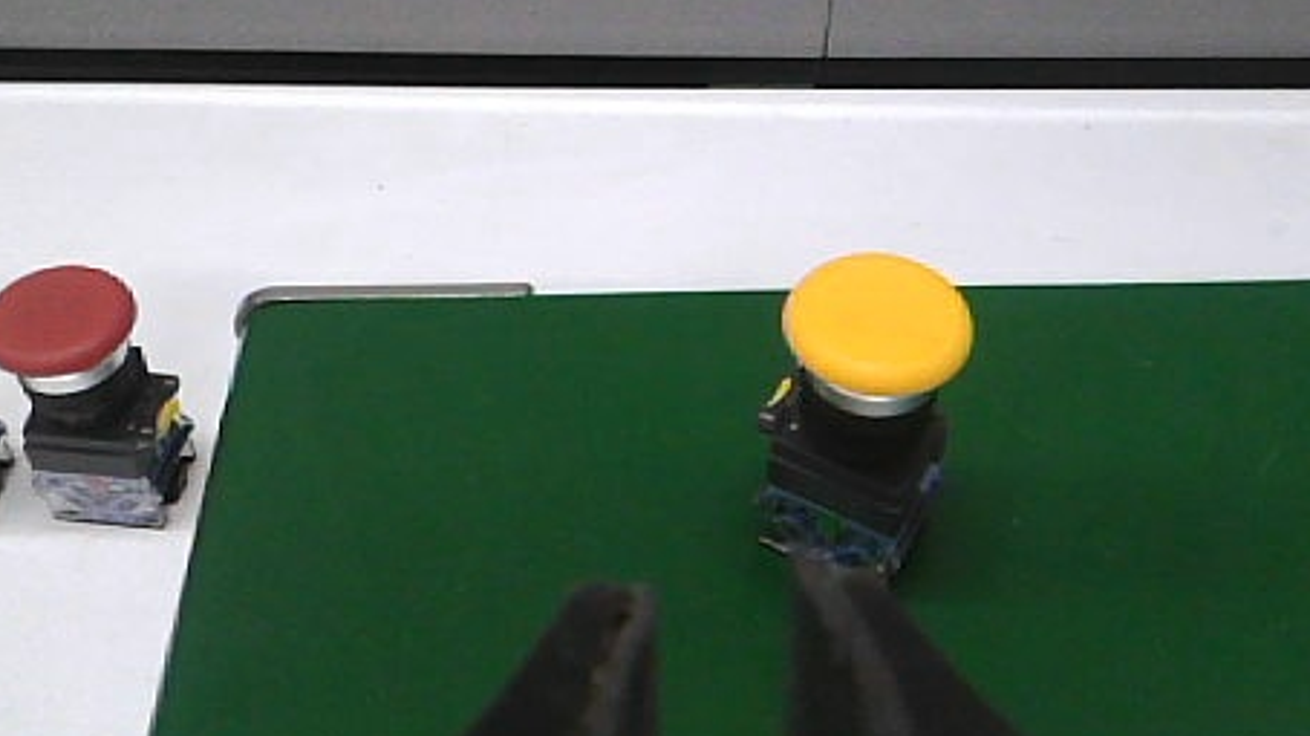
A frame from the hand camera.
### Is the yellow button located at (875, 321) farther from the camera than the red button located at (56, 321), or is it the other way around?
the red button

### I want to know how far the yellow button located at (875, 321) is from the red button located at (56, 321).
221 mm

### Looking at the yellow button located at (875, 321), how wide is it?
39 mm

